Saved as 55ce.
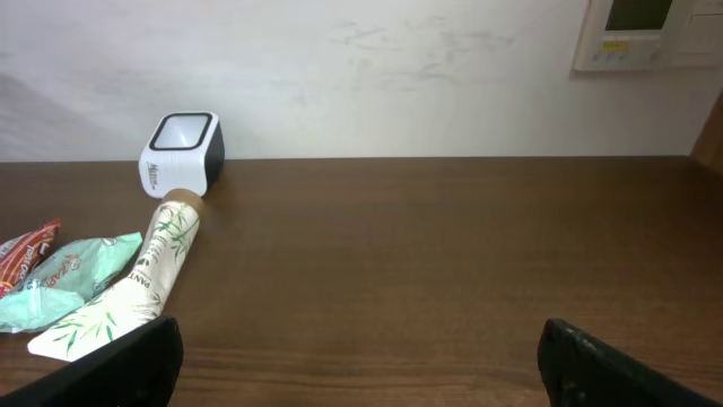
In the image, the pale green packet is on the left.
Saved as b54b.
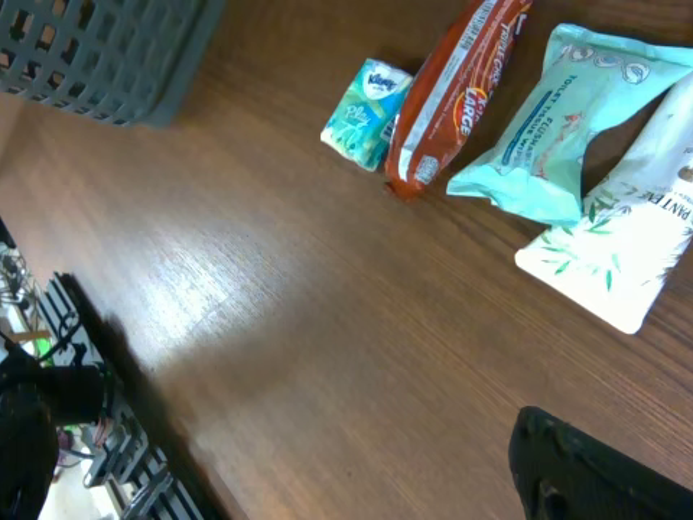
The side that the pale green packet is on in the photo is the right.
